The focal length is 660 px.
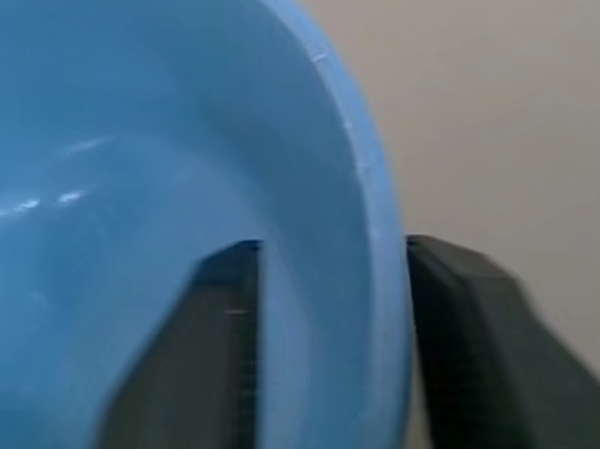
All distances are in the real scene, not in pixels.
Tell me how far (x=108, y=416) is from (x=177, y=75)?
0.08 meters

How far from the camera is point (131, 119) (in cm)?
14.3

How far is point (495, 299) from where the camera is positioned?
74 millimetres

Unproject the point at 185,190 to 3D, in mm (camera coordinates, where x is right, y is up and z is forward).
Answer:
(-25, 7, 141)

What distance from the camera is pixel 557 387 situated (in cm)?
6.6

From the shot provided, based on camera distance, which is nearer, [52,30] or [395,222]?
[395,222]

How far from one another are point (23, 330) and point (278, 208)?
0.07 m

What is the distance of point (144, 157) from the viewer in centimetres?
14.6

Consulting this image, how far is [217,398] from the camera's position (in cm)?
6.4

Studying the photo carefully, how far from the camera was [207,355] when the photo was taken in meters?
0.07

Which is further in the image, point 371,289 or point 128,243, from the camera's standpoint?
point 128,243

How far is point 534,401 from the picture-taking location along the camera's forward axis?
6.4 centimetres

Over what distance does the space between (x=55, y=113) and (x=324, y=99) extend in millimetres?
83

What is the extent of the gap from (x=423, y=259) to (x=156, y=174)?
0.08 m

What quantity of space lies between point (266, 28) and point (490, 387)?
0.192ft

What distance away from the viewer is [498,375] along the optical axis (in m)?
0.07

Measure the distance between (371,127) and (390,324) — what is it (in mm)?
25

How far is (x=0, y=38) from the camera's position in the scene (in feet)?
0.44

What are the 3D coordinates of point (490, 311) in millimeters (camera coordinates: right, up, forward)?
(21, -10, 72)

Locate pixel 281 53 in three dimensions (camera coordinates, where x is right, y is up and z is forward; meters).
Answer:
(-0.003, 0.025, 0.095)

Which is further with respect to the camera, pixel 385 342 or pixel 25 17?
pixel 25 17
